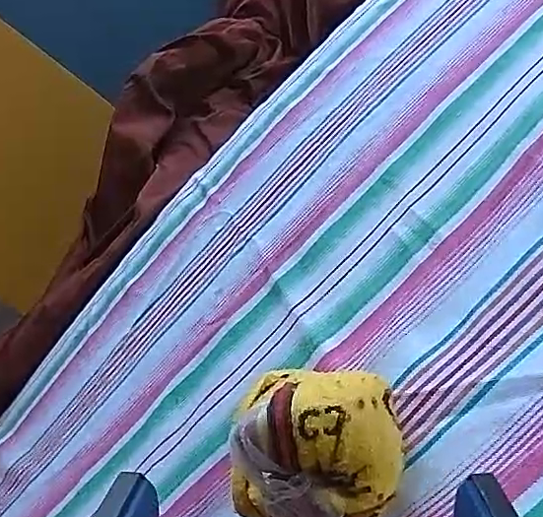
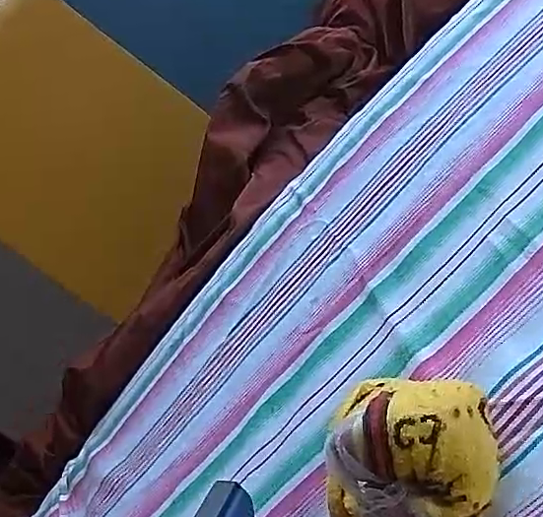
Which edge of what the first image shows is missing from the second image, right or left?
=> right
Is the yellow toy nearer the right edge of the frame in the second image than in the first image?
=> yes
